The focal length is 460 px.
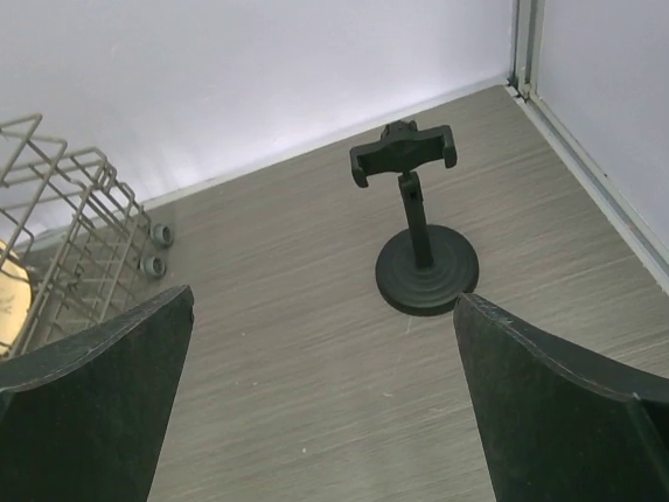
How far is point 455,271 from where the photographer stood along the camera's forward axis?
1.577 ft

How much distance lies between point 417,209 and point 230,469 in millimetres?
305

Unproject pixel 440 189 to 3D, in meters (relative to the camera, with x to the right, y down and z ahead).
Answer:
(0.132, -0.076, 0.569)

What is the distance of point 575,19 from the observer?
52.4cm

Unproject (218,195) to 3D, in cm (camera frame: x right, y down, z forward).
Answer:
(-17.0, -8.2, 67.1)

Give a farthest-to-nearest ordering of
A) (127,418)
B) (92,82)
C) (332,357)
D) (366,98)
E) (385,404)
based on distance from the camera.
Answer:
1. (366,98)
2. (92,82)
3. (332,357)
4. (385,404)
5. (127,418)

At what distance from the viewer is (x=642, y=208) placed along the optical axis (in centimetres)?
49.9

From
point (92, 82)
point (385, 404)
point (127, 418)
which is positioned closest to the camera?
point (127, 418)

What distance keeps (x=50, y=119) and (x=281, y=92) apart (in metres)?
0.310

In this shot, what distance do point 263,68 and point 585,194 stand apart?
42.7cm

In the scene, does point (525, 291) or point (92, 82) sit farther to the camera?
point (92, 82)

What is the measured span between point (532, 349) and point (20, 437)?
3.67 inches

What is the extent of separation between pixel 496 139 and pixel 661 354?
12.36 inches

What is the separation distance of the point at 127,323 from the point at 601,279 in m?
0.465

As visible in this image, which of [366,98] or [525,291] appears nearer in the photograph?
[525,291]

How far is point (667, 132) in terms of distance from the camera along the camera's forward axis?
437 millimetres

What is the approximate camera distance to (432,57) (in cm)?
64.2

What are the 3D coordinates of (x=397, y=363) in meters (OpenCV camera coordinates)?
(0.063, 0.113, 0.458)

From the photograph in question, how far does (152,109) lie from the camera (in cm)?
61.6

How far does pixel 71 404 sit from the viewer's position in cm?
8.2

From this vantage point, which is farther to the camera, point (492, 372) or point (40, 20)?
point (40, 20)

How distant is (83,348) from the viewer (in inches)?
3.68

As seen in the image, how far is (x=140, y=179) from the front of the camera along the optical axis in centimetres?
70.1
